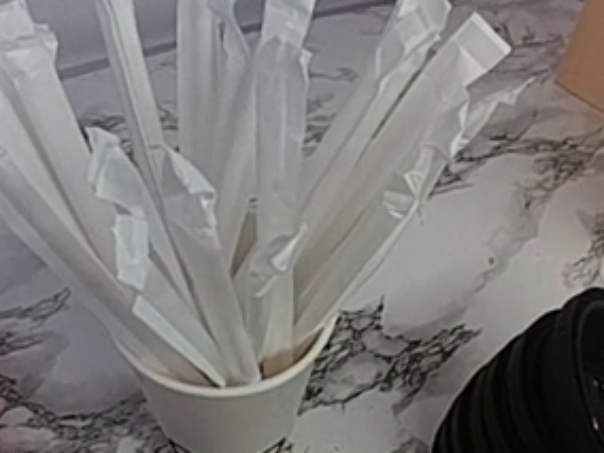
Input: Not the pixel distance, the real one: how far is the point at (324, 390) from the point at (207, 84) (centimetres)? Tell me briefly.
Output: The estimated distance from the point at (207, 84) to the point at (324, 390) is 19.6 centimetres.
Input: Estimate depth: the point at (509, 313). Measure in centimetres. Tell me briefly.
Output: The camera is separated from the point at (509, 313) by 40.7 centimetres.
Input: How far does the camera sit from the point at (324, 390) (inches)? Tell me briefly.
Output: The point at (324, 390) sits 14.4 inches from the camera.
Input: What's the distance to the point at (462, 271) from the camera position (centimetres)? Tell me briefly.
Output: The distance from the camera to the point at (462, 271) is 42.6 centimetres.
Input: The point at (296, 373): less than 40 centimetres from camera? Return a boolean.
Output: True
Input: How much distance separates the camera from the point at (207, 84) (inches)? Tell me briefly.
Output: In camera coordinates, the point at (207, 84) has a depth of 8.9 inches.
